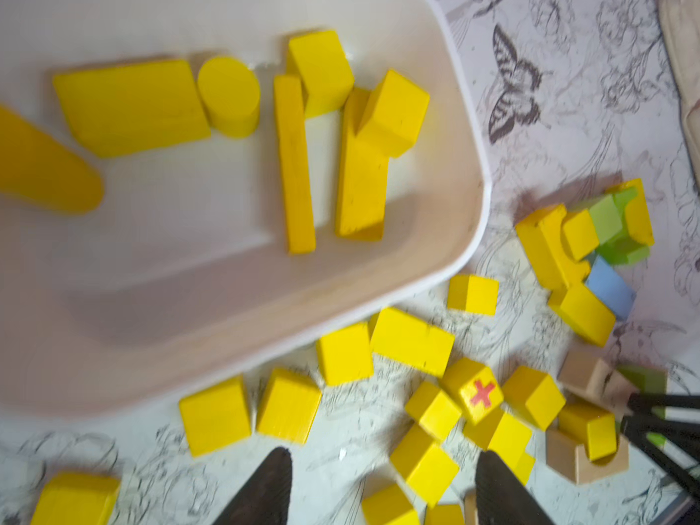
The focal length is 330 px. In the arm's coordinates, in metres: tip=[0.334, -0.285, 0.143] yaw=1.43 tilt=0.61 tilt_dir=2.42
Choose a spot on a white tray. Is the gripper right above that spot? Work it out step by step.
White tray: pixel (118, 304)
Spot straight below the gripper: (318, 375)
Error right in the image ≈ -0.104 m
Error up in the image ≈ 0.042 m
Image right, in the arm's axes = (cos(yaw), sin(yaw)) = (cos(1.43), sin(1.43)) = (0.140, 0.990)
Image up, in the arm's axes = (-sin(yaw), cos(yaw)) = (-0.990, 0.140)
Move = error right × image right + error up × image up = -0.104 × (0.140, 0.990) + 0.042 × (-0.990, 0.140) = (-0.056, -0.097) m
Goal = tip + move = (0.334, -0.285) + (-0.056, -0.097) = (0.278, -0.382) m
Distance to move = √((-0.056)² + (-0.097)²) = 0.112 m
Lined up (within 0.02 m)? 0.112 ≥ 0.02, so no
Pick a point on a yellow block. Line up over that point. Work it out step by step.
Yellow block: pixel (26, 162)
Spot straight below the gripper: (318, 375)
Error right in the image ≈ -0.115 m
Error up in the image ≈ 0.094 m
Image right, in the arm's axes = (cos(yaw), sin(yaw)) = (cos(1.43), sin(1.43)) = (0.140, 0.990)
Image up, in the arm's axes = (-sin(yaw), cos(yaw)) = (-0.990, 0.140)
Move = error right × image right + error up × image up = -0.115 × (0.140, 0.990) + 0.094 × (-0.990, 0.140) = (-0.109, -0.101) m
Goal = tip + move = (0.334, -0.285) + (-0.109, -0.101) = (0.225, -0.386) m
Distance to move = √((-0.109)² + (-0.101)²) = 0.149 m
Lined up before the move (within 0.02 m)? 0.149 ≥ 0.02, so no
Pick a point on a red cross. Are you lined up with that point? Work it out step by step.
Red cross: pixel (486, 391)
Spot straight below the gripper: (318, 375)
Error right in the image ≈ 0.112 m
Error up in the image ≈ -0.018 m
Image right, in the arm's axes = (cos(yaw), sin(yaw)) = (cos(1.43), sin(1.43)) = (0.140, 0.990)
Image up, in the arm's axes = (-sin(yaw), cos(yaw)) = (-0.990, 0.140)
Move = error right × image right + error up × image up = 0.112 × (0.140, 0.990) + (-0.018) × (-0.990, 0.140) = (0.034, 0.108) m
Goal = tip + move = (0.334, -0.285) + (0.034, 0.108) = (0.368, -0.177) m
Distance to move = √(0.034² + 0.108²) = 0.113 m
Lined up (within 0.02 m)? 0.113 ≥ 0.02, so no
